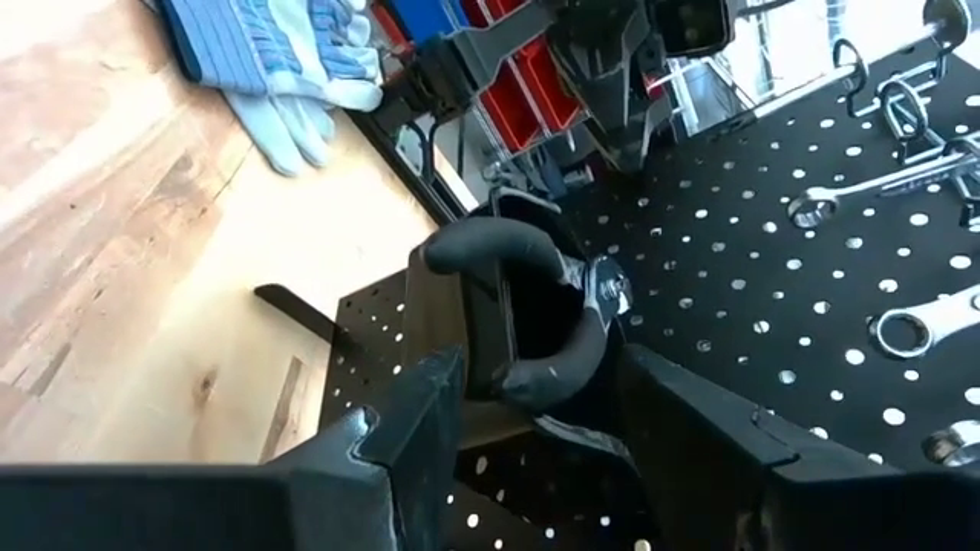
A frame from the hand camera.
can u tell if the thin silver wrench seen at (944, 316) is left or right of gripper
Right.
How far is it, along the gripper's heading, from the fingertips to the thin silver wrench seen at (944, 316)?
Approx. 0.065 metres.
